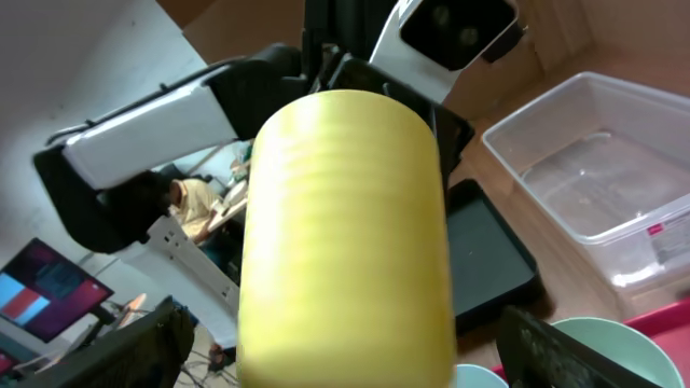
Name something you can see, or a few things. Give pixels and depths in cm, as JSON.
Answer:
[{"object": "lit screen", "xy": [44, 291], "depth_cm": 138.1}, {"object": "blurred person", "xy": [194, 199], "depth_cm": 259.9}]

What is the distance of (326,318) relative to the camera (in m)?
0.079

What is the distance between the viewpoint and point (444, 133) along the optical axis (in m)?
0.191

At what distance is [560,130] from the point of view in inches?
22.65

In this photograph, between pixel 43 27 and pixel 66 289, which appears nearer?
pixel 66 289

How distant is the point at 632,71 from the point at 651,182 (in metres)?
0.298

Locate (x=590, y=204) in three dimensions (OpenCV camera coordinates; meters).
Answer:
(0.341, 0.015, 0.475)

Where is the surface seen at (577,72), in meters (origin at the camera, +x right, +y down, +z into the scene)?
(0.492, -0.251, 0.722)

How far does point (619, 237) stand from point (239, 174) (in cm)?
250.0

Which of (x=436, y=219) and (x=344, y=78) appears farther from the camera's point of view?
(x=344, y=78)

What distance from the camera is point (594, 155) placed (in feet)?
1.738

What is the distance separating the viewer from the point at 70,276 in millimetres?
1356

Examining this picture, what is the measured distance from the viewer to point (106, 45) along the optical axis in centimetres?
241.8

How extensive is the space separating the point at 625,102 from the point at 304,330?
0.579 meters

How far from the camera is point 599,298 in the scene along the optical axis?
38.0cm

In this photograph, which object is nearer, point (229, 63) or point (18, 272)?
point (229, 63)

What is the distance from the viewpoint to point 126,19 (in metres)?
2.354

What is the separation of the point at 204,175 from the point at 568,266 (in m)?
2.684
